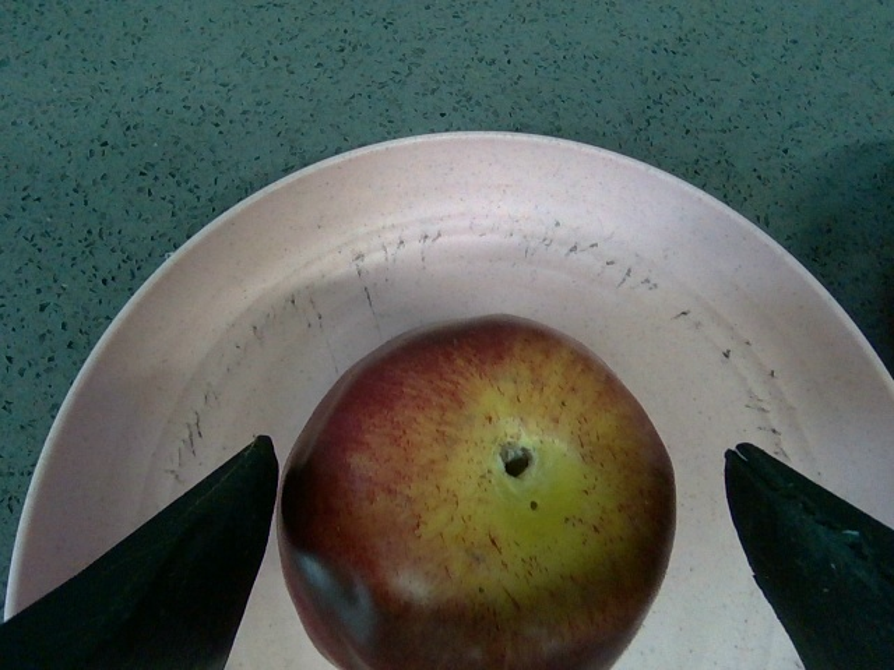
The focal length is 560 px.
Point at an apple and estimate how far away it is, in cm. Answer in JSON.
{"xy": [475, 489], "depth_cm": 8.5}
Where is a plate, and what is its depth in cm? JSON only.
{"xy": [419, 210], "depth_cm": 17.1}
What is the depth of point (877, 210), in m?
0.205
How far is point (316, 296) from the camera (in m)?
0.166
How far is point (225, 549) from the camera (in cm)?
8.1
